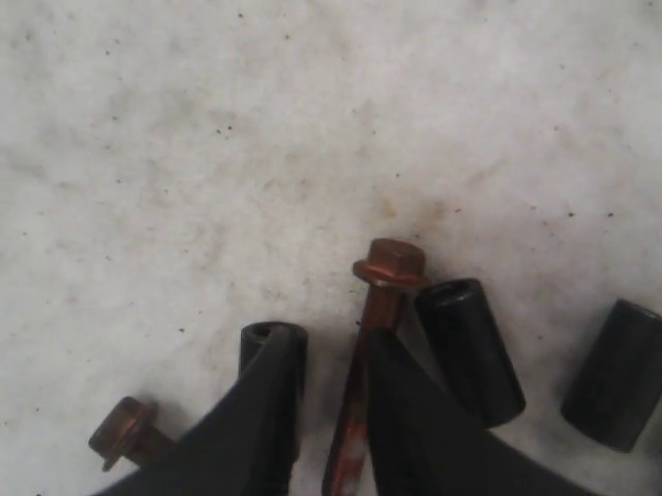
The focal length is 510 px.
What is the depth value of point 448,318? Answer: 124 millimeters.
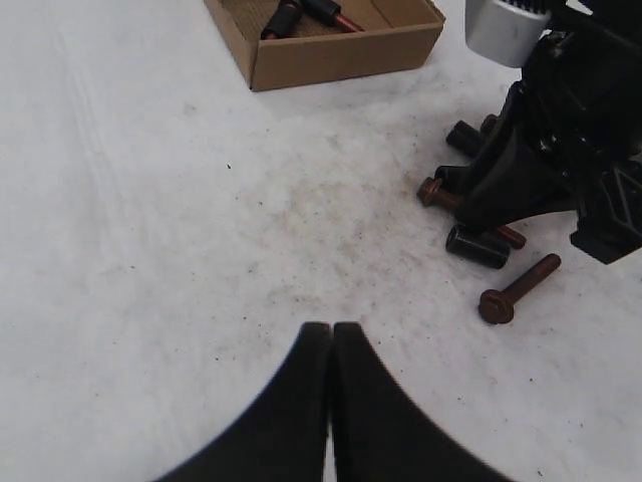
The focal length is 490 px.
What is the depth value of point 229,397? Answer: 230 millimeters.
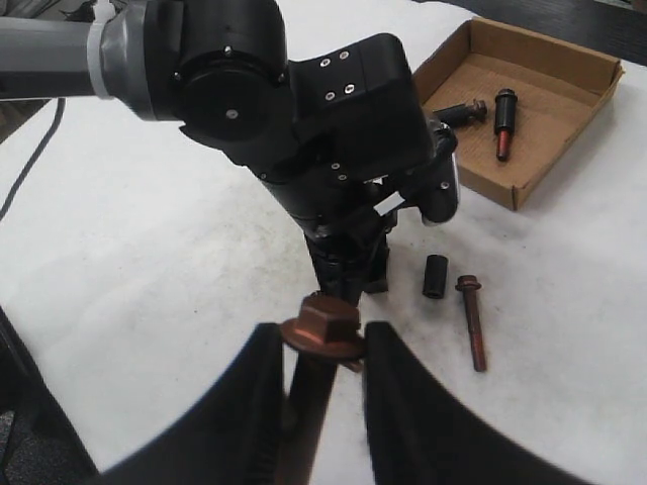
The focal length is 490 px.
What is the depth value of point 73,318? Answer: 541 millimeters.
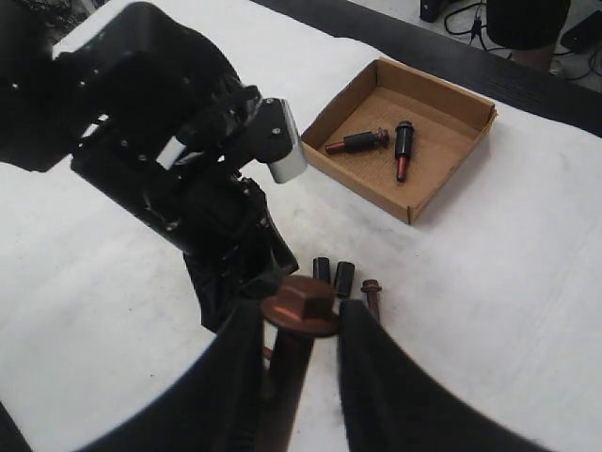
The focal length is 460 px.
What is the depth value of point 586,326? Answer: 405 millimeters.
